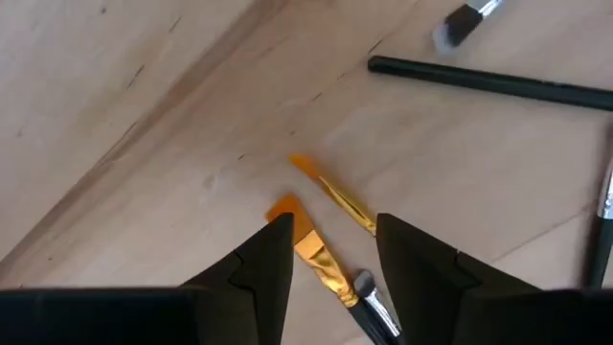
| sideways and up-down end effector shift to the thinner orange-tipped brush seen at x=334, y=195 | 0.1 cm to the left, 0.9 cm up |
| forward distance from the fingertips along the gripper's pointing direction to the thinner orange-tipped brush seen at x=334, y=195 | 0.9 cm |
